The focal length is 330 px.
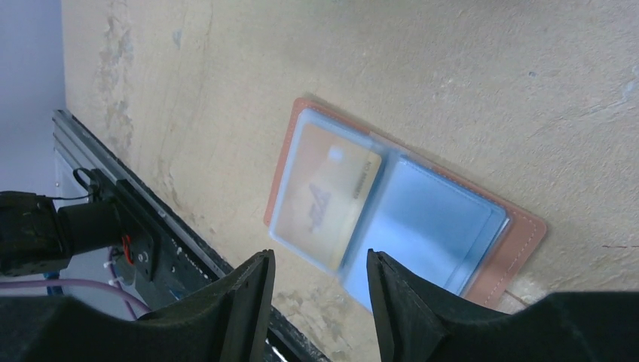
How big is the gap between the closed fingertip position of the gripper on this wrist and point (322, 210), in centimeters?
6.2

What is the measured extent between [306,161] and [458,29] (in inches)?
4.32

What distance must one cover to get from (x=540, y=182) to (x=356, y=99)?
107 millimetres

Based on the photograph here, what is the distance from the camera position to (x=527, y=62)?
0.143 metres

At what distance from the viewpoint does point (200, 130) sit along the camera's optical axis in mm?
307

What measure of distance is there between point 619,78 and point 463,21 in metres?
0.068

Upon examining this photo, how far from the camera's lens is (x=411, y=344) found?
0.247ft

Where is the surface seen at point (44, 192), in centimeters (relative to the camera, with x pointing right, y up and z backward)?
(-54.4, -1.3, -62.4)

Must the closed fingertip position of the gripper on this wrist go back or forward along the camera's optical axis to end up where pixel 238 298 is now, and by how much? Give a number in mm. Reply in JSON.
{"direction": "back", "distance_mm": 63}

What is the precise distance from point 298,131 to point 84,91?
17.77 inches

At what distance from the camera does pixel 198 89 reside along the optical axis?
299 mm

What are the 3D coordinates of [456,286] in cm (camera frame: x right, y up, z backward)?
(6.7, -5.2, -16.7)

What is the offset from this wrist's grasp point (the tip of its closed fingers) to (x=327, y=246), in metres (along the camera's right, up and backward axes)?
(0.003, -0.014, -0.066)

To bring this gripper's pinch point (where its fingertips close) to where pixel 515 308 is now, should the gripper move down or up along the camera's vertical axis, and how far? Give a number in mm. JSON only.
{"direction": "down", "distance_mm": 35}

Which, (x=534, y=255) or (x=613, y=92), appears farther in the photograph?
(x=534, y=255)

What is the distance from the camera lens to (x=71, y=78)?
1.656ft

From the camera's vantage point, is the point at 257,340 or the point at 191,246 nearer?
the point at 257,340

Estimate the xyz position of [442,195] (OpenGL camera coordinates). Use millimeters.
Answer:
(59, -5, -164)

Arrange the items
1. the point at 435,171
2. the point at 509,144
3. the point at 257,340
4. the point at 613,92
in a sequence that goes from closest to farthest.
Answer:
the point at 257,340 < the point at 613,92 < the point at 509,144 < the point at 435,171

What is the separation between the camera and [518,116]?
5.83 inches

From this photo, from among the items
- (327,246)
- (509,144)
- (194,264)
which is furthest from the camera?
(194,264)

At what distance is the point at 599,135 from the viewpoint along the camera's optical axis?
0.131 meters

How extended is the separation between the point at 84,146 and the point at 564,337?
63.4 centimetres

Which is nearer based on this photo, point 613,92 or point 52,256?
point 613,92

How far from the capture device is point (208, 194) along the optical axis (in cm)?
31.6

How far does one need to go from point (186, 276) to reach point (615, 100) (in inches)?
15.03

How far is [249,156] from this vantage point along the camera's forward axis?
0.270 metres
